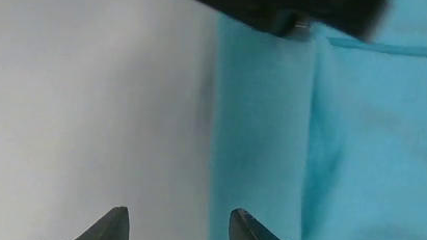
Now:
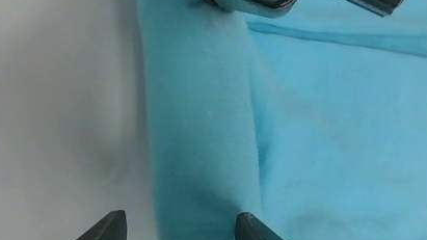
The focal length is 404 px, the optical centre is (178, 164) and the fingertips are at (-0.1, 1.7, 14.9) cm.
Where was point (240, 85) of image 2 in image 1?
[299, 97]
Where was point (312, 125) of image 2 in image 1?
[395, 138]
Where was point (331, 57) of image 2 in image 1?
[423, 72]
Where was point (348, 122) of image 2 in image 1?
out of view
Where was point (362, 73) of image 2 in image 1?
out of view
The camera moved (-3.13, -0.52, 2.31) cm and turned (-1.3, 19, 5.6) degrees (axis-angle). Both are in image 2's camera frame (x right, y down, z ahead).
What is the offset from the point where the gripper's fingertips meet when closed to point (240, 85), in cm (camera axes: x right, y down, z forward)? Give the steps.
In image 1: (299, 97)
Lens distortion: small
Corrected for the turn = (299, 97) rotated by (1.3, -19, -5.6) degrees = (155, 86)
Parallax in x = 155 − 240 = -85 px
Pixels from centre = 155 − 178 = -23 px
Depth = (focal length × move right − pixels from centre × move ahead) ÷ parallax = (404 × (-3.13) − (-23) × 2.31) ÷ (-85) = (-1264.52 − (-53.13)) ÷ (-85) = -1211.39 ÷ (-85) = 14.3 cm
Right of the camera = (x − centre x) × depth ÷ focal length = (240 − 178) × 14.3 ÷ 404 = 2.2 cm
Down from the camera = (y − centre y) × depth ÷ focal length = (85 − 164) × 14.3 ÷ 404 = -2.8 cm
From the fingertips = (right, down, depth) − fingertips = (2.2, -2.8, 14.3) − (-0.1, 1.7, 14.9) = (2.3, -4.5, -0.6) cm
Between the fingers? no
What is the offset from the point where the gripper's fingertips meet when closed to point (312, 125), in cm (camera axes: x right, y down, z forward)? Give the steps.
In image 1: (395, 138)
Lens distortion: small
Corrected for the turn = (395, 138) rotated by (1.3, -19, -5.6) degrees = (241, 119)
Parallax in x = 241 − 312 = -71 px
Pixels from centre = 241 − 178 = 63 px
Depth = (focal length × move right − pixels from centre × move ahead) ÷ parallax = (404 × (-3.13) − 63 × 2.31) ÷ (-71) = (-1264.52 − 145.53) ÷ (-71) = -1410.05 ÷ (-71) = 19.9 cm
Right of the camera = (x − centre x) × depth ÷ focal length = (312 − 178) × 19.9 ÷ 404 = 6.6 cm
Down from the camera = (y − centre y) × depth ÷ focal length = (125 − 164) × 19.9 ÷ 404 = -1.9 cm
From the fingertips = (right, down, depth) − fingertips = (6.6, -1.9, 19.9) − (-0.1, 1.7, 14.9) = (6.7, -3.6, 5.0) cm
Between the fingers? no
